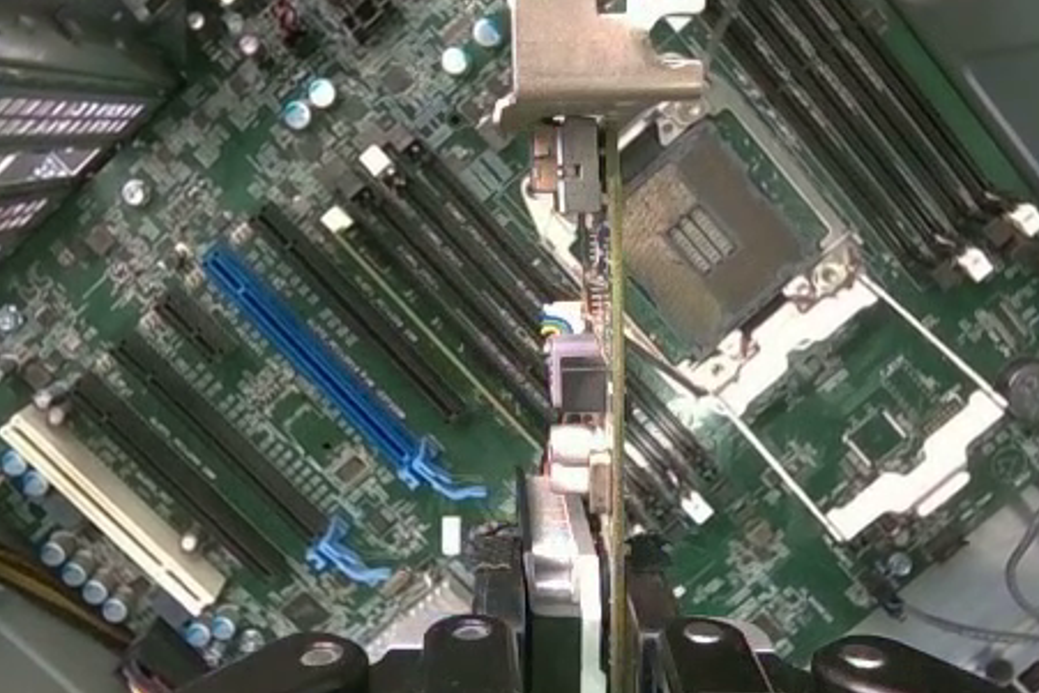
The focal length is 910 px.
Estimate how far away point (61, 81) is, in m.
0.20
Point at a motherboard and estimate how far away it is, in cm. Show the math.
Position in the image: (263, 358)
Edges: (205, 5), (890, 593)
Apparent span = sqrt((890 - 205)**2 + (593 - 5)**2) = 903 px
True span ~ 29.5 cm
Distance = focal length * true span / apparent span = 910 * 29.5 / 903 = 29.7 cm
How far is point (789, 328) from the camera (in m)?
0.29
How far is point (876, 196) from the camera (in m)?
0.29
